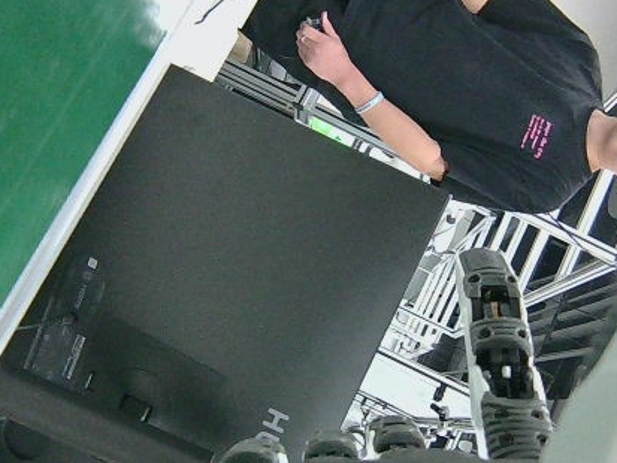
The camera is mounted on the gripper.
- Between point x=165, y=432 and point x=526, y=160, what's closest to the camera? Format: JSON
- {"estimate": "point x=165, y=432"}
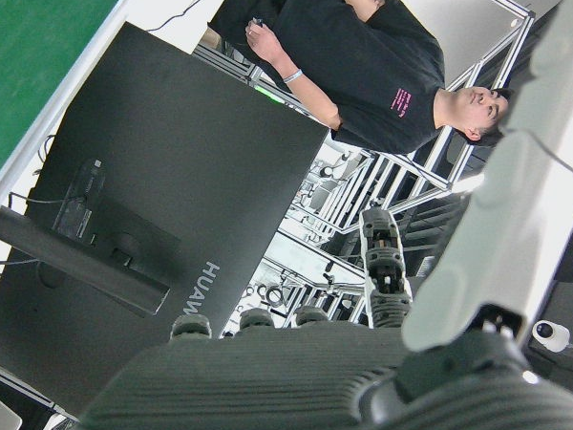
- Between point x=0, y=101 and point x=66, y=407, what's closest to the camera? Format: JSON
- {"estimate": "point x=0, y=101"}
